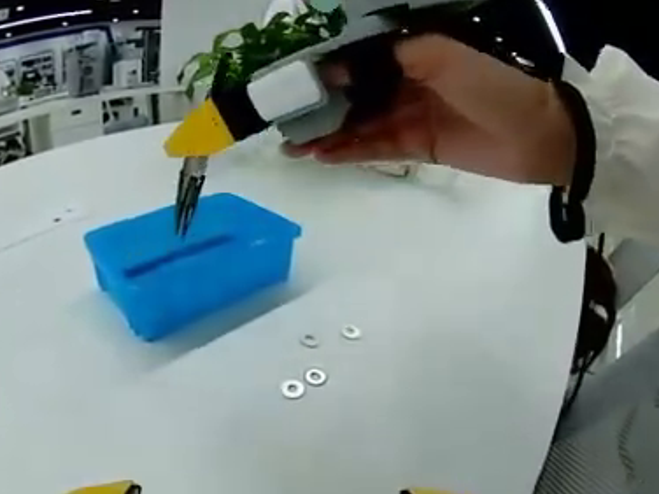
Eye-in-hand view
### How much distance separates the camera from the surface at column 114, row 130 in centimetres? Just the number.
294.1

### What is the depth value of the surface at column 209, row 214 in centimetres? Just the number.
38.1

### What distance is the surface at column 158, row 347 from the camera at in centimetres? Just the number.
24.8

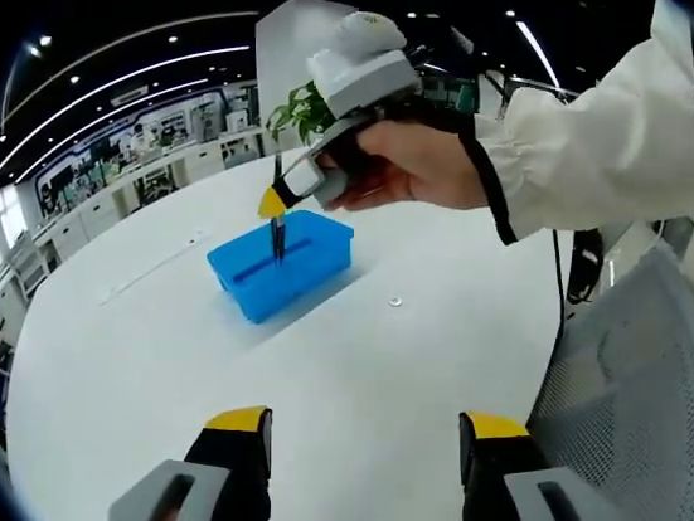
### How much distance separates the camera from the surface at column 359, row 301 in centimetres? Just the number.
30.6

### What is the depth value of the surface at column 511, row 157 in centimetres? Just the number.
13.4

### What distance is the surface at column 318, row 481 from the camera at in centimetres? Just the number.
14.7

